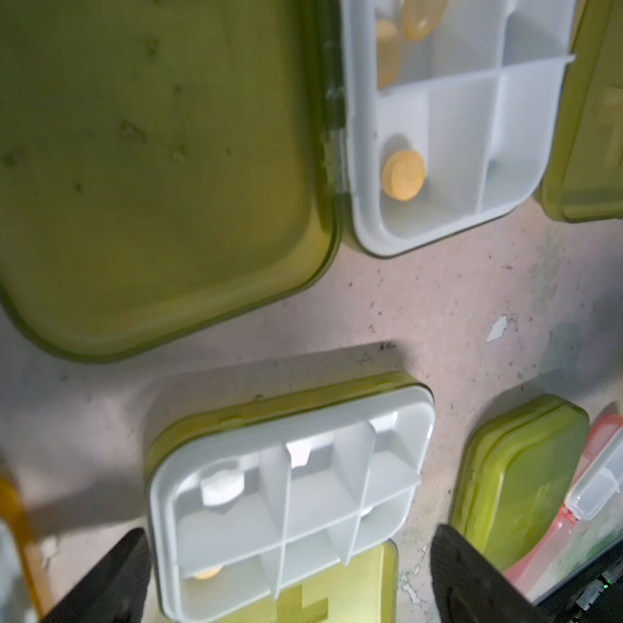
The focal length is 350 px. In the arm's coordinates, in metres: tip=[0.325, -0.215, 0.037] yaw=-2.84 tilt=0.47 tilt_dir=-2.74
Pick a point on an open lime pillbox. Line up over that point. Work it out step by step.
Open lime pillbox: at (287, 485)
Spot straight below the gripper: (276, 506)
Error right in the picture ≈ 0.003 m
Error up in the picture ≈ 0.007 m
Picture right, in the arm's axes = (cos(yaw), sin(yaw)) = (cos(-2.84), sin(-2.84)) = (-0.955, -0.297)
Picture up, in the arm's axes = (-sin(yaw), cos(yaw)) = (0.297, -0.955)
Move = error right × picture right + error up × picture up = 0.003 × (-0.955, -0.297) + 0.007 × (0.297, -0.955) = (-0.001, -0.008) m
New position = tip + move = (0.325, -0.215) + (-0.001, -0.008) = (0.324, -0.223) m
Distance to move = √((-0.001)² + (-0.008)²) = 0.008 m
Lined up before moving (within 0.02 m)? 0.008 < 0.02, so yes
